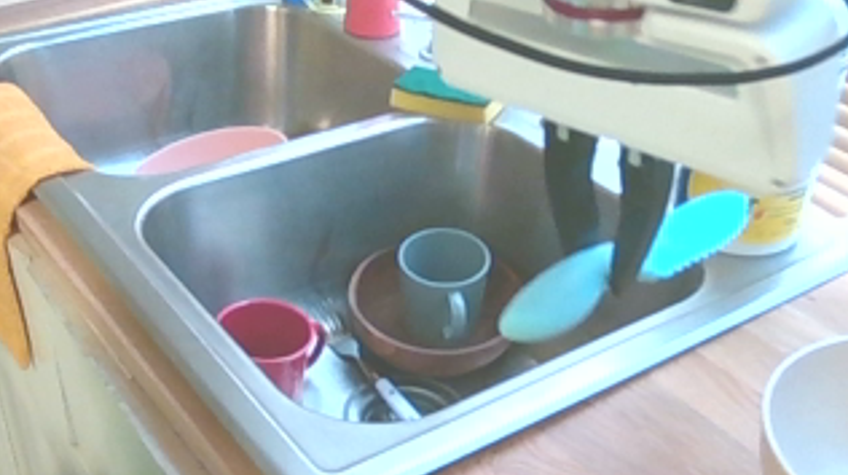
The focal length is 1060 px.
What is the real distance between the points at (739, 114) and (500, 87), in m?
0.128
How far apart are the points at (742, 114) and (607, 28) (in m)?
0.070
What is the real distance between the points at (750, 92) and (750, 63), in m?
0.013
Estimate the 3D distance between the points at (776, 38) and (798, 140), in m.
0.043
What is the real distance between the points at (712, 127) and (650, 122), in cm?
3.0
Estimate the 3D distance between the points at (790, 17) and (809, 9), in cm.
1.1
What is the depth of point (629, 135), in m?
0.479
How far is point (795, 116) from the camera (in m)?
0.408
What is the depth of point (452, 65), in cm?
53.8
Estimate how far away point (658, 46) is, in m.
0.444
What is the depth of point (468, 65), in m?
0.530
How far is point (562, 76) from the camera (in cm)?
48.8
